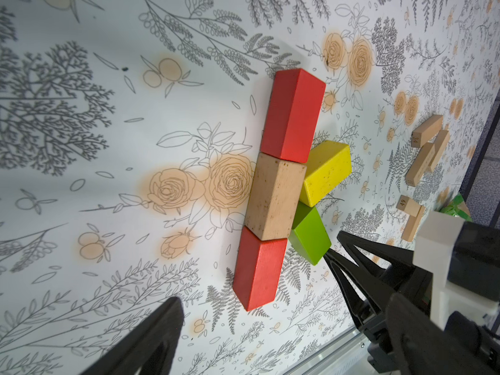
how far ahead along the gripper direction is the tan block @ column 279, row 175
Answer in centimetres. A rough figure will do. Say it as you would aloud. eight centimetres
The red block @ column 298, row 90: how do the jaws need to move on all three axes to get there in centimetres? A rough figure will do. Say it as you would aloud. right: one centimetre, up: eight centimetres, forward: nine centimetres
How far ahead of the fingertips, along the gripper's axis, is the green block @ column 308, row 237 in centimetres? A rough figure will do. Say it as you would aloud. nine centimetres
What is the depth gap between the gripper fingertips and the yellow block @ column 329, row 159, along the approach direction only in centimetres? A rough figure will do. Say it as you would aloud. eleven centimetres
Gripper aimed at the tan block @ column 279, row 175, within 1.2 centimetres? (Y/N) N
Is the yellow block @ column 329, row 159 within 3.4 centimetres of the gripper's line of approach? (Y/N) N
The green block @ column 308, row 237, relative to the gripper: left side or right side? right
